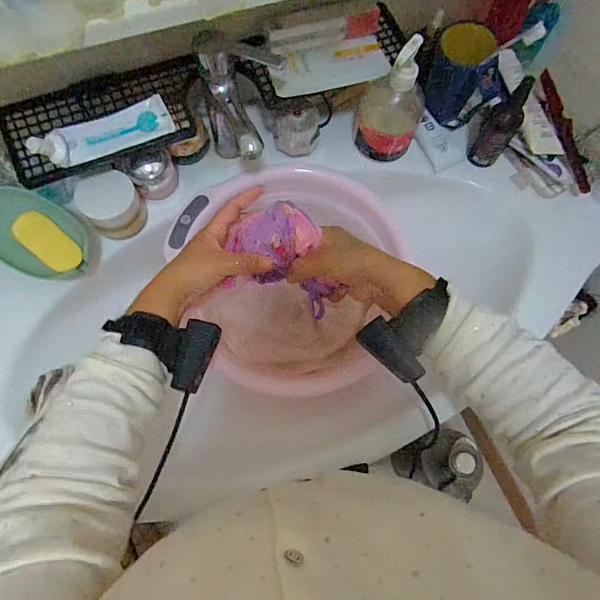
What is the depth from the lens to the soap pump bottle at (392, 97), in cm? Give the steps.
Edges: (422, 36), (368, 158)
Actual span across the line of sight ≈ 17.5 cm
Span in pixels = √((422 - 368)² + (158 - 36)²) = 133 px
Focal length ≈ 390 px
Depth = focal length × actual span / span in pixels = 390 × 17.5 / 133 = 51.3 cm
